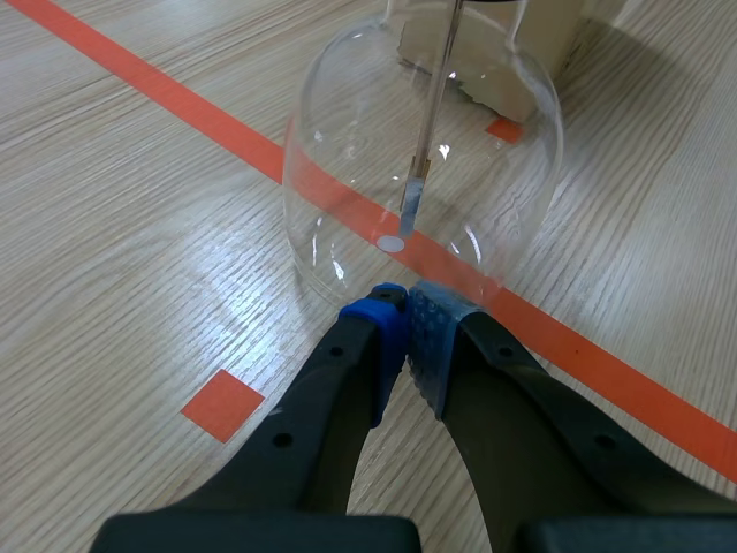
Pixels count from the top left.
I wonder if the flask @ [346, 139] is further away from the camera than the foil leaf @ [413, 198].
Yes
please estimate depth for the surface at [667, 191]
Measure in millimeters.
Approximately 245 millimeters.
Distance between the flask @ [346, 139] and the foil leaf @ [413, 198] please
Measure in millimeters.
approx 83 millimeters
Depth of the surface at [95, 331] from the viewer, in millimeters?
Maybe 163 millimeters.
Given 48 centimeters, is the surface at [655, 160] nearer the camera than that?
Yes
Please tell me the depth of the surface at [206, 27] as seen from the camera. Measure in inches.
I'd say 11.1 inches.
